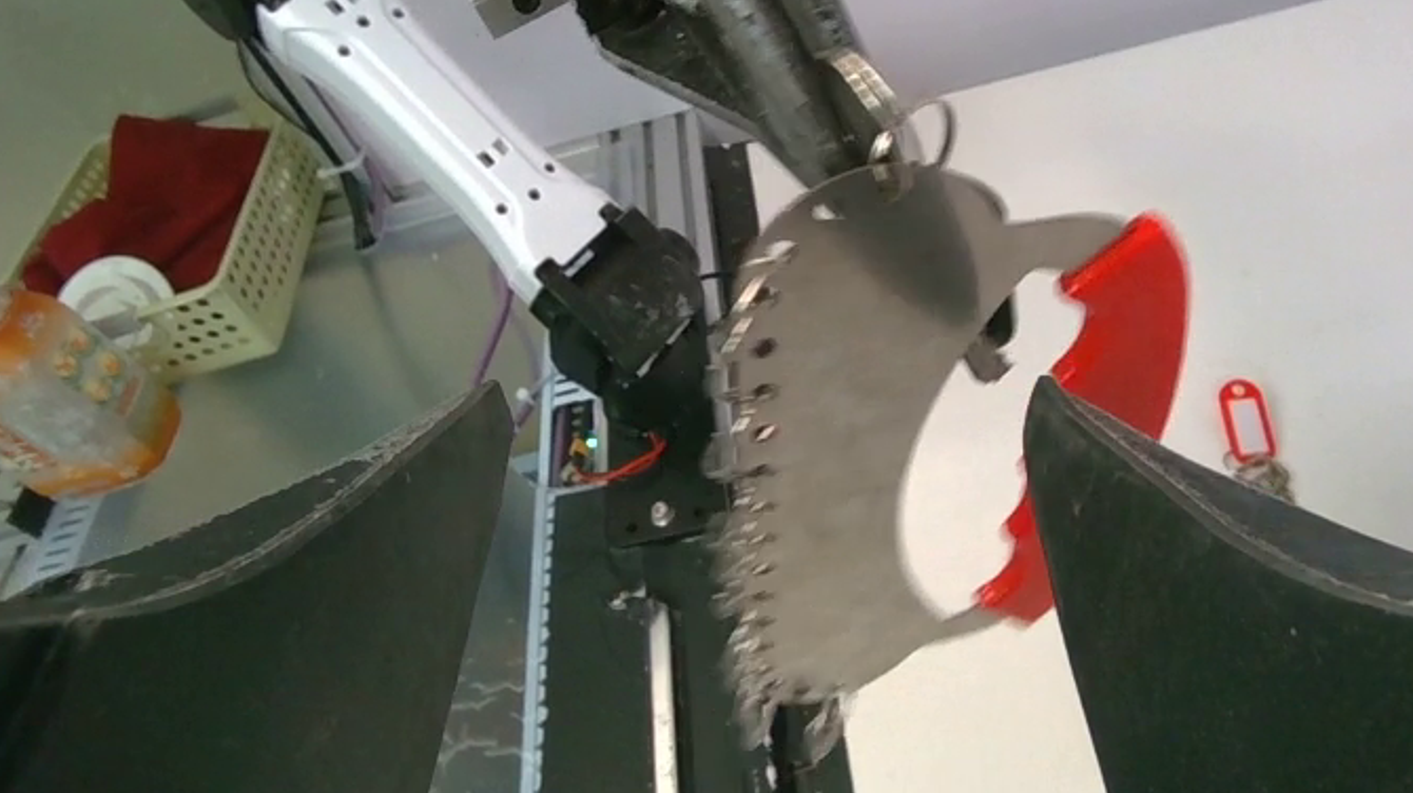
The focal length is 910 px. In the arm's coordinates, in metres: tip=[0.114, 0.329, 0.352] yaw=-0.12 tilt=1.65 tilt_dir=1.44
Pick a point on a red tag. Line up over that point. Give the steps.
Red tag: pixel (1241, 397)
Going straight down, the gripper lands at: (763, 406)
Error right in the image ≈ 0.193 m
Error up in the image ≈ 0.215 m
Image right, in the arm's axes = (cos(yaw), sin(yaw)) = (cos(-0.12), sin(-0.12)) = (0.993, -0.120)
Image up, in the arm's axes = (-sin(yaw), cos(yaw)) = (0.120, 0.993)
Move = error right · image right + error up · image up = 0.193 · (0.993, -0.120) + 0.215 · (0.120, 0.993) = (0.217, 0.190) m
Target = tip + move = (0.114, 0.329) + (0.217, 0.190) = (0.331, 0.519) m
Distance to move = √(0.217² + 0.190²) = 0.288 m
Lined up already (within 0.02 m)? 0.288 ≥ 0.02, so no
